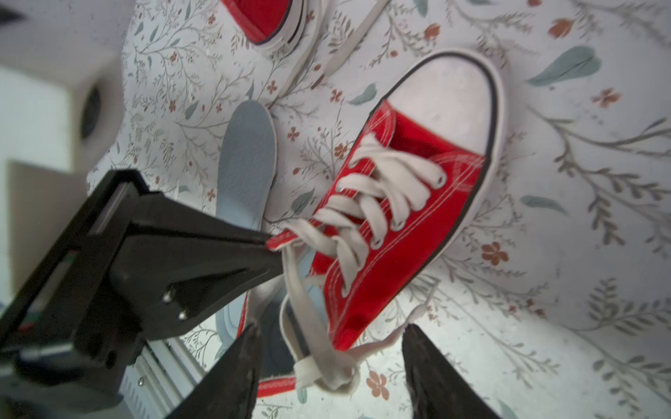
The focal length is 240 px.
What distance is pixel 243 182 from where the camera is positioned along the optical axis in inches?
10.01

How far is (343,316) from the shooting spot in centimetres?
12.6

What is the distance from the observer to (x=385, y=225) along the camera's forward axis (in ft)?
0.412

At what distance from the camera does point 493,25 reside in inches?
6.41

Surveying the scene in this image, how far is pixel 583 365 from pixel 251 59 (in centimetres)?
36.7

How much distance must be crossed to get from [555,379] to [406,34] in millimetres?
240

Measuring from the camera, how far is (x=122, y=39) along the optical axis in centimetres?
46.6

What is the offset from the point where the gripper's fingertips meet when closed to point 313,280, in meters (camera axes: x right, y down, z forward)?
(-0.010, -0.014, 0.027)

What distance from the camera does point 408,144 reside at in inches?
5.54

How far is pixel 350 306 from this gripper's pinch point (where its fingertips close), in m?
0.034

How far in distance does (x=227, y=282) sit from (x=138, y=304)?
4.0 centimetres

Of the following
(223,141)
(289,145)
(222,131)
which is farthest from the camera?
(222,131)

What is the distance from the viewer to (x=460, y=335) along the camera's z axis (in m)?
0.156

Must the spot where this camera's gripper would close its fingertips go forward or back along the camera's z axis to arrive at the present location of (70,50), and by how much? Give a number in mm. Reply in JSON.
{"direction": "back", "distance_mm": 33}

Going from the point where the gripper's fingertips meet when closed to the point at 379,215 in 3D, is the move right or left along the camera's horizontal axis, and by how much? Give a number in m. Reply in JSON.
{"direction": "right", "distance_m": 0.024}

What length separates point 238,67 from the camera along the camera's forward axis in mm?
286

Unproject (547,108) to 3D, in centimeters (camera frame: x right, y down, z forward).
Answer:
(13.3, -5.6, 14.5)

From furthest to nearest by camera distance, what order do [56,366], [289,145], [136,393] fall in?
[136,393]
[289,145]
[56,366]

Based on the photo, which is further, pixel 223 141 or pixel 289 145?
pixel 223 141

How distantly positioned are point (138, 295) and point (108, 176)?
7.0 cm

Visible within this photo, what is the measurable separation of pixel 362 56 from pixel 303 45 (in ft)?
0.232

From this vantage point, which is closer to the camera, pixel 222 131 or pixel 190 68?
pixel 222 131

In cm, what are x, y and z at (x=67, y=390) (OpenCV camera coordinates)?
(-9.6, 6.3, 8.5)

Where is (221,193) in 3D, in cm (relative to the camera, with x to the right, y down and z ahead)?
(-12.5, -1.2, 26.3)

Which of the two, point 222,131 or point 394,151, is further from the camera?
point 222,131

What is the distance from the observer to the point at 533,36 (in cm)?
15.2

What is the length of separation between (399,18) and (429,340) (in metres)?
0.221
